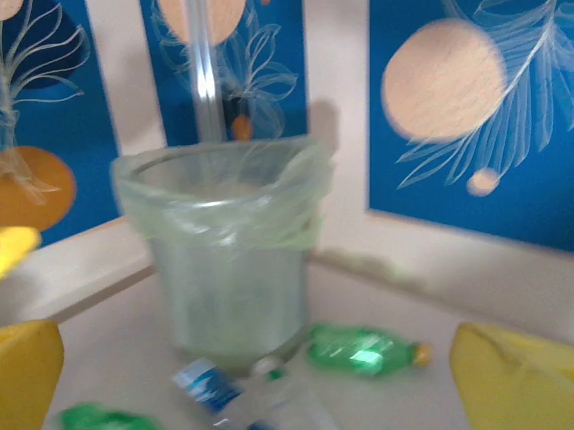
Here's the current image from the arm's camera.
### Across the image, toward the green bottle at (364, 349), which way does the bin at (224, 241) need to go? Left or right?
Right.

### As the frame is displayed, does the bin at (224, 241) sit down or up from the blue-labelled bottle at (232, 396)?
Up.

### For a robot that picked up the blue-labelled bottle at (232, 396), which way would it carry it to reach the green bottle at (364, 349), left or right in the frame?
Right.

### Is the width of the green bottle at (364, 349) too great for fingers that open to 3cm? (Y/N)
Y.

### Looking from the bin at (224, 241) in the image, is the green bottle at (364, 349) up or down?
Down.

